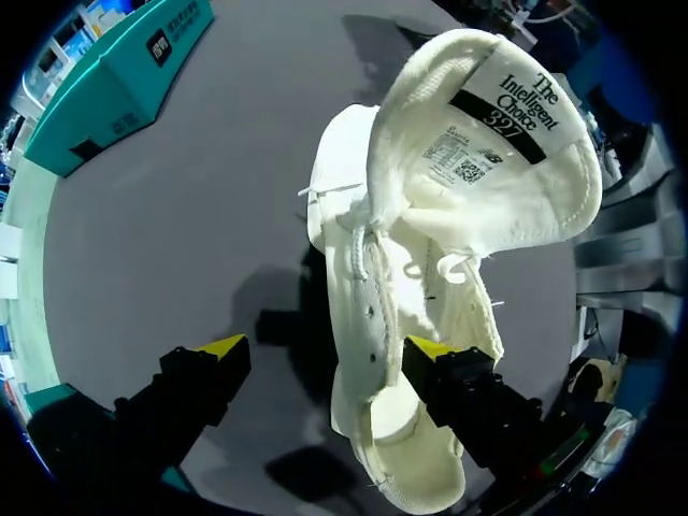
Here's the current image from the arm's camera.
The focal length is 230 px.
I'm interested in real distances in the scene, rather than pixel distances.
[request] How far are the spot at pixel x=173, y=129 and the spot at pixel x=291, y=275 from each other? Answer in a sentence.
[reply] My estimate is 233 mm.
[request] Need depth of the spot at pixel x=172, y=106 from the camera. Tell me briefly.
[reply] Approximately 192 mm.
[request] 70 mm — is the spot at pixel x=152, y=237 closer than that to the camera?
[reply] No
